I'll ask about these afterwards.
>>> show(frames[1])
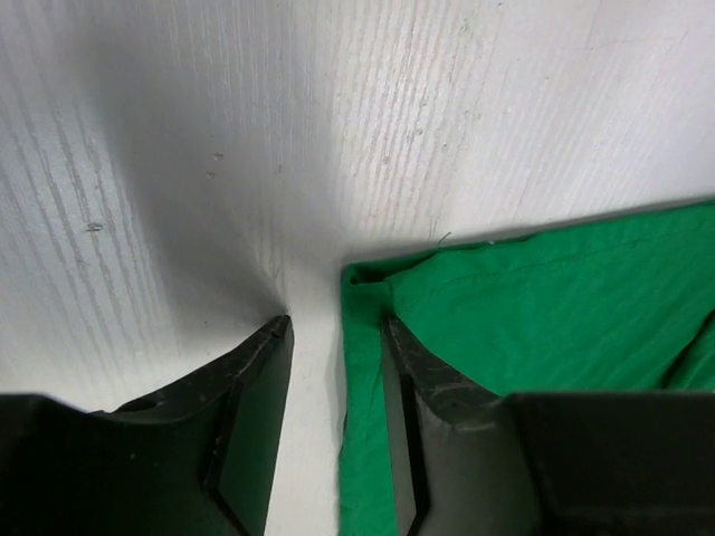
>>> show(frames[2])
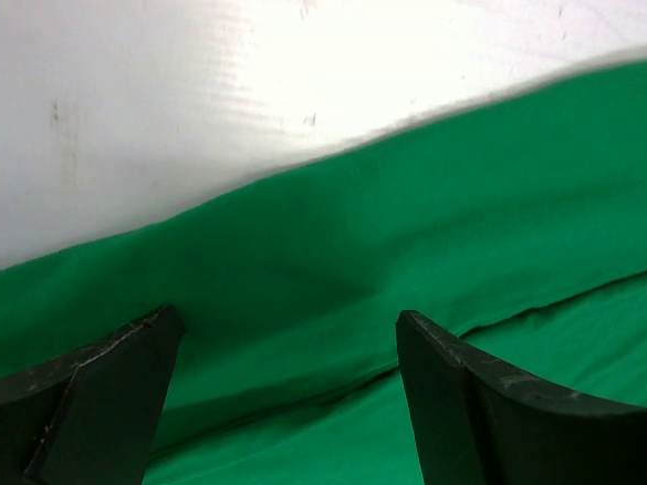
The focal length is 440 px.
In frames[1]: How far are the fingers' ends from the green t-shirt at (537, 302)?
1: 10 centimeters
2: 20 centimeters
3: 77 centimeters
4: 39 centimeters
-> 1
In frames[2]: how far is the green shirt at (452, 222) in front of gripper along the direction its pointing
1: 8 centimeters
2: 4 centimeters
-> 2
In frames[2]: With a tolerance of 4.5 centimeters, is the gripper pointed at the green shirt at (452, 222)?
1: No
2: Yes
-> 1
